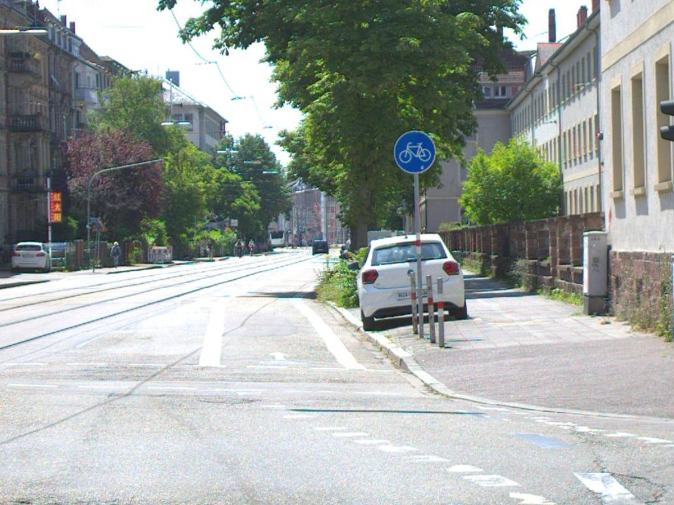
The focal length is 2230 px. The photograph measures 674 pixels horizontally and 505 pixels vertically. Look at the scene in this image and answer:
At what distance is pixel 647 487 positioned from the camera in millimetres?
13571

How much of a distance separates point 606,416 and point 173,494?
7.49m

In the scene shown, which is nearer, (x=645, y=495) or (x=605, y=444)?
(x=645, y=495)

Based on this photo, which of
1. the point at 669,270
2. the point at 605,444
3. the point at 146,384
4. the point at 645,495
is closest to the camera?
the point at 645,495

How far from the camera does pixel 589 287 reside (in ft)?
135

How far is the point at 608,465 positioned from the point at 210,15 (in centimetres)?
5181

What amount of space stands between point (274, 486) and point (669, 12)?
16826 mm

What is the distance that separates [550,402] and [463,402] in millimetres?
837

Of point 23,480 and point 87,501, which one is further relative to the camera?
point 23,480

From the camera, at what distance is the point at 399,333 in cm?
3440

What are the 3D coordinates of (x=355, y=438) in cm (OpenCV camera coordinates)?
(14, 140, 1682)

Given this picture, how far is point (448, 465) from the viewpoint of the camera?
14602 millimetres

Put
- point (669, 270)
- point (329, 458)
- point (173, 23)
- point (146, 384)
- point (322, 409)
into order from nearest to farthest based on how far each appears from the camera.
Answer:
1. point (329, 458)
2. point (322, 409)
3. point (146, 384)
4. point (669, 270)
5. point (173, 23)

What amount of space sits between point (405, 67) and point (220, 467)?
37.1m

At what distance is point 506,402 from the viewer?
21.2 meters

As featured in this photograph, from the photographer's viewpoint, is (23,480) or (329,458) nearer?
(23,480)

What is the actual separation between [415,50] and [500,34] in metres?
8.18

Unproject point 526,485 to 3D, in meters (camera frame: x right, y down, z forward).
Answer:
(1.15, 1.40, 13.45)

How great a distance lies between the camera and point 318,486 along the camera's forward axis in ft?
44.3

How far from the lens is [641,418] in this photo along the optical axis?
63.7 feet

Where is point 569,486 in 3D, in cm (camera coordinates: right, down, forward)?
(141, 142, 1351)

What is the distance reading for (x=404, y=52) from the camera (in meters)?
51.5

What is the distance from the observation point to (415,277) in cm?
3552
